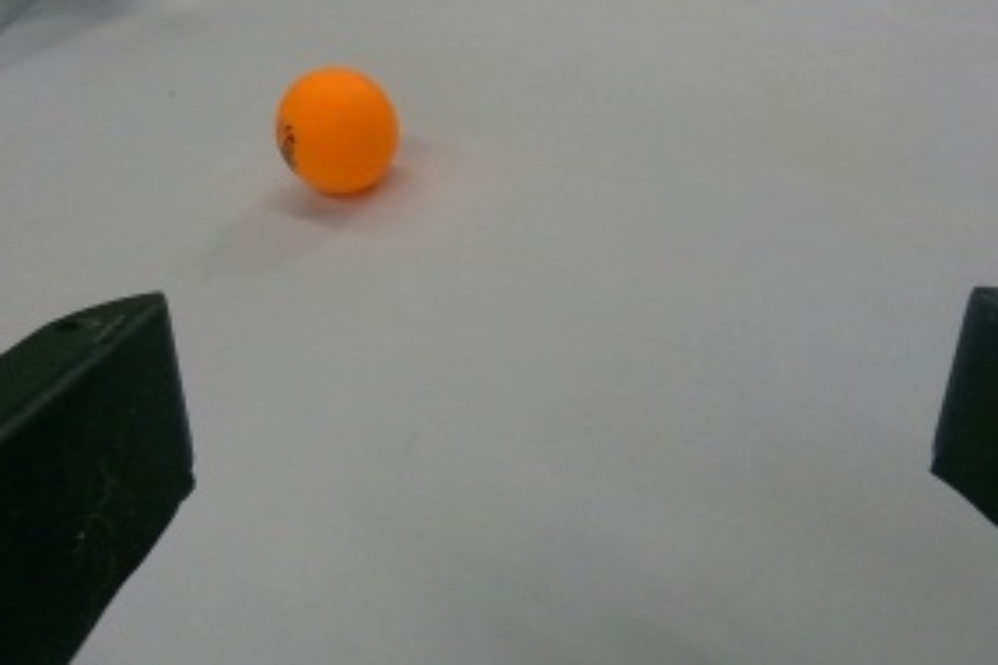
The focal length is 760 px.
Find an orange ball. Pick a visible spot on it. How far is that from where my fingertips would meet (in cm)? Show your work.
Where the fingertips would meet: at (566, 376), depth ≈ 11.2 cm
Orange ball: at (334, 113), depth ≈ 23.9 cm
Forward = object depth - fingertip depth = 23.9 - 11.2 = 12.7 cm
Right of the fingertips ≈ -6.3 cm
Down from the fingertips ≈ -7.5 cm
Total distance = √(forward² + right² + down²) = √(12.7² + (-6.3)² + (-7.5)²) = 16.0 cm
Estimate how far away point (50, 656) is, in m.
0.065
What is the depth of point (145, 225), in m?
0.261
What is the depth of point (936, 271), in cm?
19.8
